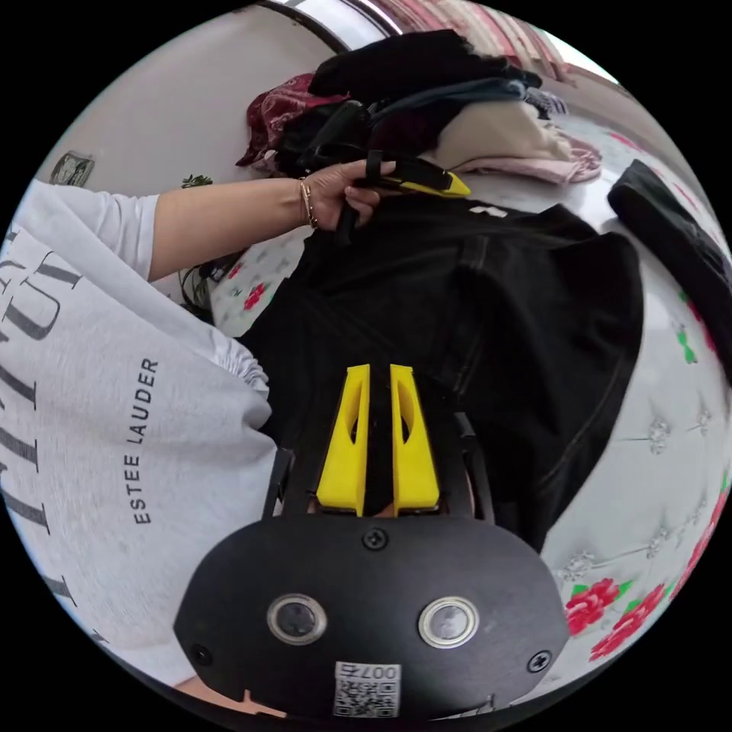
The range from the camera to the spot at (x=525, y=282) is 19.3 centimetres.
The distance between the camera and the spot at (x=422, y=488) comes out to 6.0 centimetres.
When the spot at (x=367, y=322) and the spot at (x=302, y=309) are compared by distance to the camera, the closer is the spot at (x=367, y=322).
